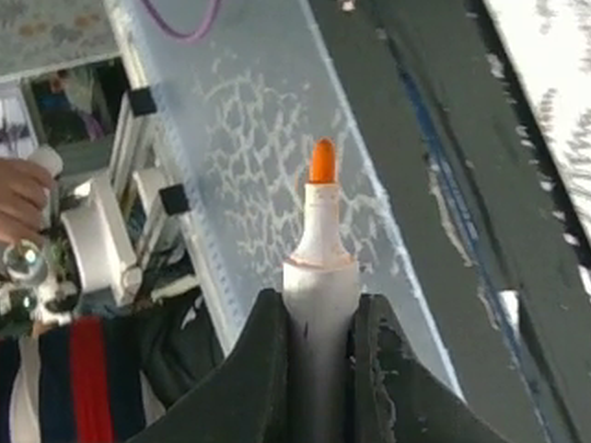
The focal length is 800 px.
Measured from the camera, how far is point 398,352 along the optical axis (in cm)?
10.6

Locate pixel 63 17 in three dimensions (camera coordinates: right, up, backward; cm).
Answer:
(-64.9, 57.5, -225.4)

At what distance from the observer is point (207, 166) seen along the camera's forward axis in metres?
0.69

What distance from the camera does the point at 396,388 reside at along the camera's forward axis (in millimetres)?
92

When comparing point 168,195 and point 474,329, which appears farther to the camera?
point 168,195

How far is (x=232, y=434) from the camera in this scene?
0.08m

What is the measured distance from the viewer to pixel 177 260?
3.090 feet

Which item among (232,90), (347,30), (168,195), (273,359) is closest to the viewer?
(273,359)

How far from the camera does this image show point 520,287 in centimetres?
33.0

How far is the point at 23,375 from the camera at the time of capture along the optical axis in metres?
1.05

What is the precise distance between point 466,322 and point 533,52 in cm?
13.9

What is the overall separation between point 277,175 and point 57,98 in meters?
2.65

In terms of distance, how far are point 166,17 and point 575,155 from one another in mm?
482

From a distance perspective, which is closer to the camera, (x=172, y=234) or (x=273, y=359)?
(x=273, y=359)

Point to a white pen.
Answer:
(317, 361)

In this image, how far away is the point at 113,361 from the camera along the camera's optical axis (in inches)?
41.58

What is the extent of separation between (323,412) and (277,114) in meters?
0.41

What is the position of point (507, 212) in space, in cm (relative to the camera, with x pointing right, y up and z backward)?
(8.7, 0.4, -32.3)
